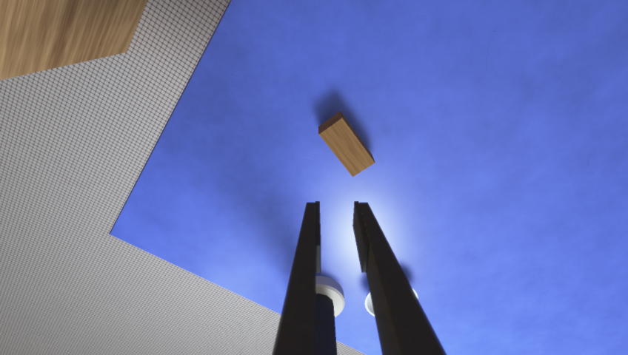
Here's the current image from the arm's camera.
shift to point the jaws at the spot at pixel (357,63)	36 mm right / 51 mm up
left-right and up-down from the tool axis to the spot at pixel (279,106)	52 mm left / 4 mm up
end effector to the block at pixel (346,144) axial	199 mm
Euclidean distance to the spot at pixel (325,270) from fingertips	348 mm
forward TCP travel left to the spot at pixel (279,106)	224 mm
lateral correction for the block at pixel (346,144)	right
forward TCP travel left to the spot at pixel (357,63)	222 mm
